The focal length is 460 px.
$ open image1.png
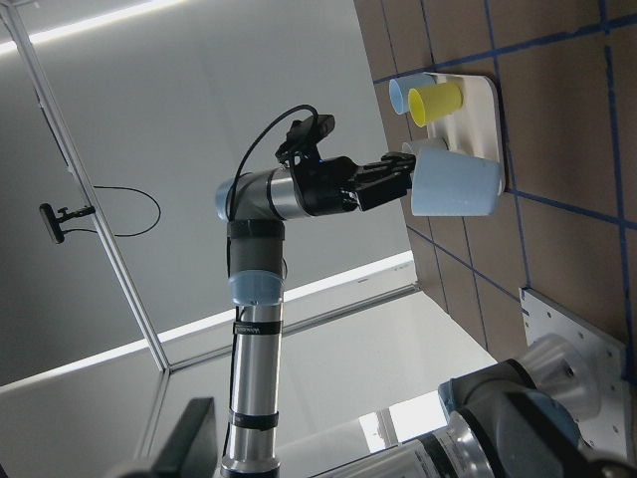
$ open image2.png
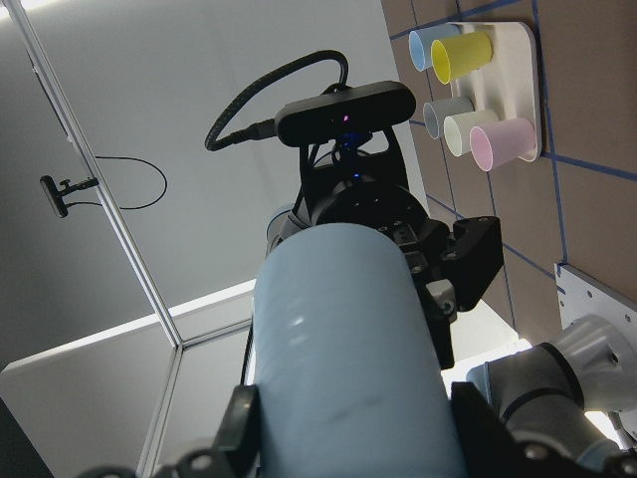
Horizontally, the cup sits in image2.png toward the right.
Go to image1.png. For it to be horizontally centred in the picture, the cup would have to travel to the left.
